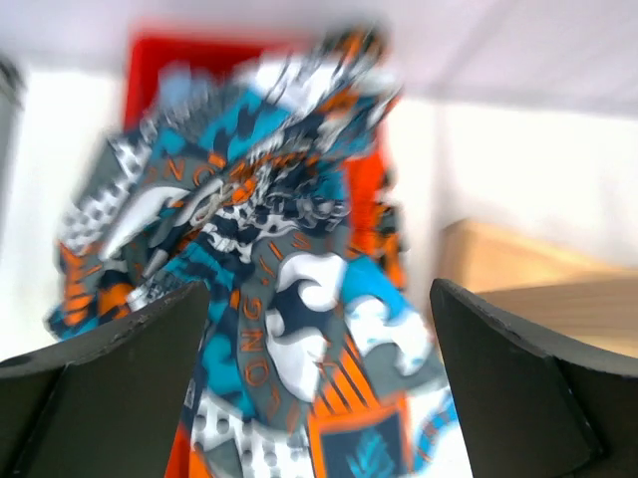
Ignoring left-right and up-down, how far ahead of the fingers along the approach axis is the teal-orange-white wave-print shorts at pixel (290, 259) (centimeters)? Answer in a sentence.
Only counting the approach direction, the teal-orange-white wave-print shorts at pixel (290, 259) is forward of the fingertip plane by 9.7 cm.
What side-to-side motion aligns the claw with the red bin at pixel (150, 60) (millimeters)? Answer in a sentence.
Measured left/right from the fingertips, the red bin at pixel (150, 60) sits 193 mm left.
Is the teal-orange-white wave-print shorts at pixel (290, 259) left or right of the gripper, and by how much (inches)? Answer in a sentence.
To line the gripper up with the teal-orange-white wave-print shorts at pixel (290, 259), it needs to move 0.8 in left.
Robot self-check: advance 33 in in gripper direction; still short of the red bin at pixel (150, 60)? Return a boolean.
false
